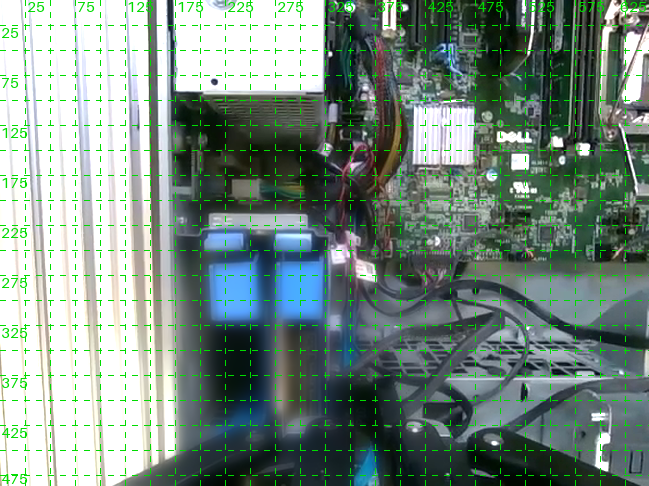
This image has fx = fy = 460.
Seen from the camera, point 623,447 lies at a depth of 26.8 cm.
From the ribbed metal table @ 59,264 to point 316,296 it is 24.5 cm.
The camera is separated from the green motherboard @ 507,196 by 34.2 cm.
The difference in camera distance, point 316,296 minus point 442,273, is -13.4 cm.
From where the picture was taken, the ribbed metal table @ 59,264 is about 34.7 cm away.
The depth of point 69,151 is 34.5 cm.
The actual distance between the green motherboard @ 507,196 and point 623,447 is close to 18.0 cm.
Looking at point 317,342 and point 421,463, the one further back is point 317,342.
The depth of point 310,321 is 21.2 cm.
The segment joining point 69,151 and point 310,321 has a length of 25.3 cm.
